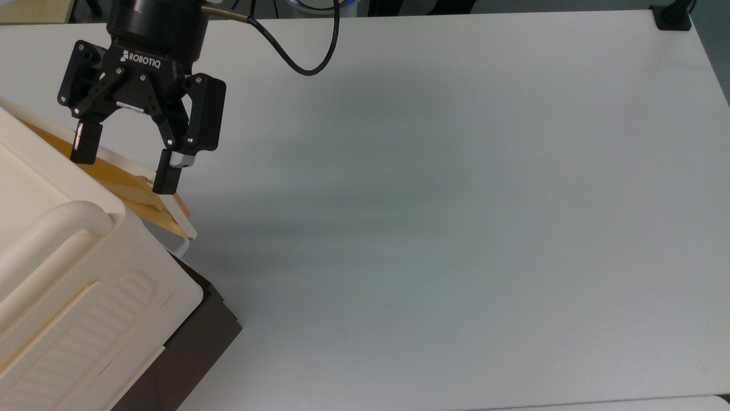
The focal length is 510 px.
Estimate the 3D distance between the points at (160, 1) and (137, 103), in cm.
8.3
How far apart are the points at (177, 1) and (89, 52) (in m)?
0.104
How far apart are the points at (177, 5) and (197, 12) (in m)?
0.023
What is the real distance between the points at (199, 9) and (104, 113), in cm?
12.9
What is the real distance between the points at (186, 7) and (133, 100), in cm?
8.9
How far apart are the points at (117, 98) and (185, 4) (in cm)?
9.8
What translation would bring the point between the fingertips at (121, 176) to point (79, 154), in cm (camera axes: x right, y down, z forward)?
-3.9, -1.9, 0.5
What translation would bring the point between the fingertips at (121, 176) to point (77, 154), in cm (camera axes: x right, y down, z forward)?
-3.9, -1.9, 0.3
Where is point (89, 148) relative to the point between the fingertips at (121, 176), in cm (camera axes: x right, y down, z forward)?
-3.5, -2.6, 1.2
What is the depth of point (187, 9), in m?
0.402
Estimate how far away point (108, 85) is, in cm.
42.1
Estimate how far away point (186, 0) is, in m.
0.400
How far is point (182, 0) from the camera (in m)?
0.398
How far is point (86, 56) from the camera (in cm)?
43.6
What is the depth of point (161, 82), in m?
0.412
